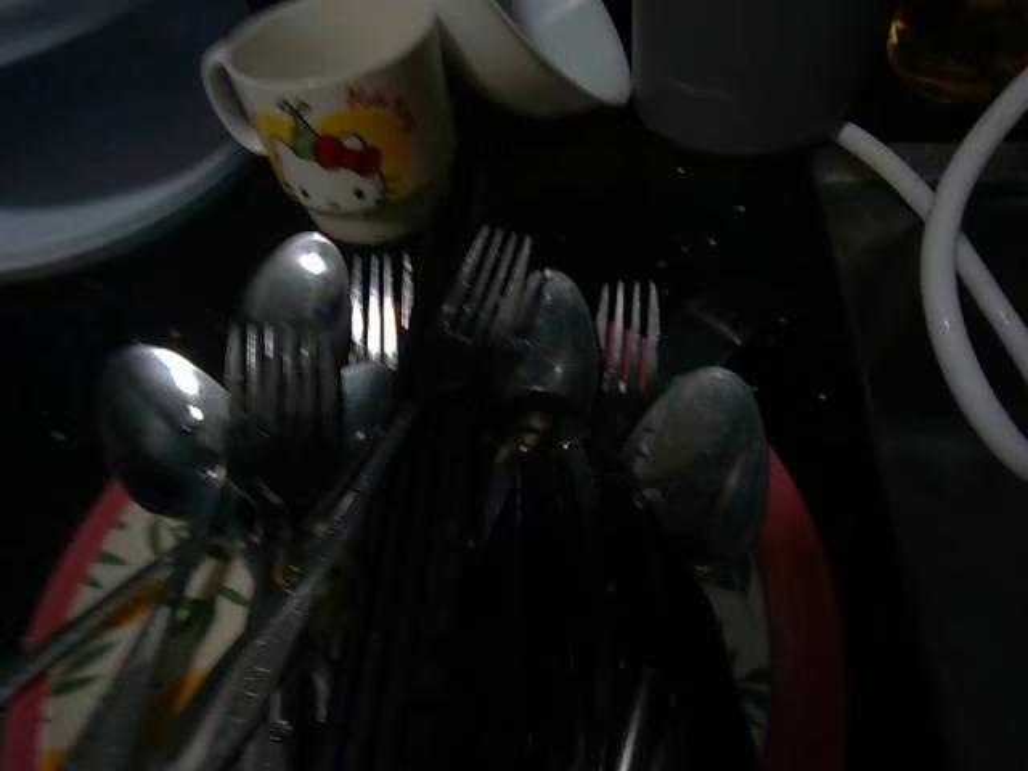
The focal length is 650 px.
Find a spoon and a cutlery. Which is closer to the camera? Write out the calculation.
Spoon: pixel (694, 453), depth ≈ 18.1 cm
Cutlery: pixel (473, 322), depth ≈ 21.5 cm
Comparison: 18.1 < 21.5
Closer: spoon
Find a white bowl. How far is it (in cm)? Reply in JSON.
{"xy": [522, 60], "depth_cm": 27.0}
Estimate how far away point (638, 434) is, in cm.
19.3
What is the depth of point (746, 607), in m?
0.161
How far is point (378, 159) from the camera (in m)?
0.257
